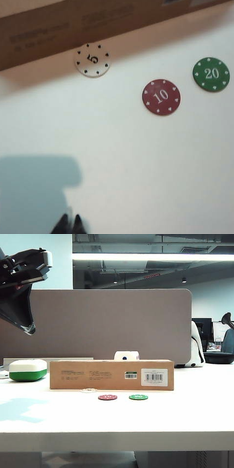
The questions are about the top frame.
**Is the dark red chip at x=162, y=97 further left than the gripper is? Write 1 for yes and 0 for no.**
0

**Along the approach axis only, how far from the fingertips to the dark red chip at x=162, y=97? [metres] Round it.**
0.17 m

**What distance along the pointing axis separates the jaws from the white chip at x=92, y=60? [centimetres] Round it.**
20 cm

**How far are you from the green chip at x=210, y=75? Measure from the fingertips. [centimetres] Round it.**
23 cm

